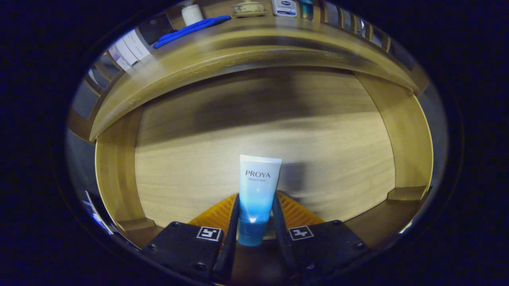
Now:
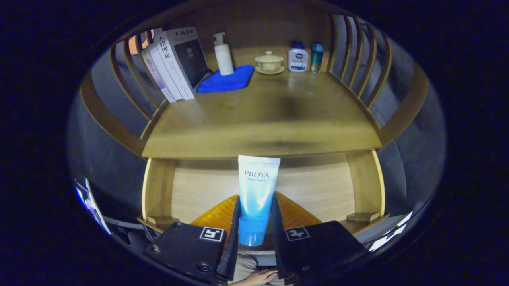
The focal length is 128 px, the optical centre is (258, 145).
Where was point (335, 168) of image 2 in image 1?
[366, 120]
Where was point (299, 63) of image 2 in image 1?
[287, 8]
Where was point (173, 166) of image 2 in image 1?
[130, 146]
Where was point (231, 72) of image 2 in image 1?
[201, 22]
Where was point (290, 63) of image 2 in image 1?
[276, 8]
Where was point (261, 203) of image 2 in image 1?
moved
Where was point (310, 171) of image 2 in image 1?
[336, 123]
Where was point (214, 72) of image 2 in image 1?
[182, 29]
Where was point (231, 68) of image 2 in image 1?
[200, 19]
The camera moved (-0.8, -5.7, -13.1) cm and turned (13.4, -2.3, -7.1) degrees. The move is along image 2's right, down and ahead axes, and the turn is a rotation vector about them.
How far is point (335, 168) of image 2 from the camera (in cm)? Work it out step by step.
In image 1: (366, 120)
Lens distortion: too large to triangulate
Estimated depth ≈ 27.6 cm
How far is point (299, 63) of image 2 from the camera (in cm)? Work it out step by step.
In image 1: (287, 8)
Lens distortion: too large to triangulate
Estimated depth ≈ 29.6 cm
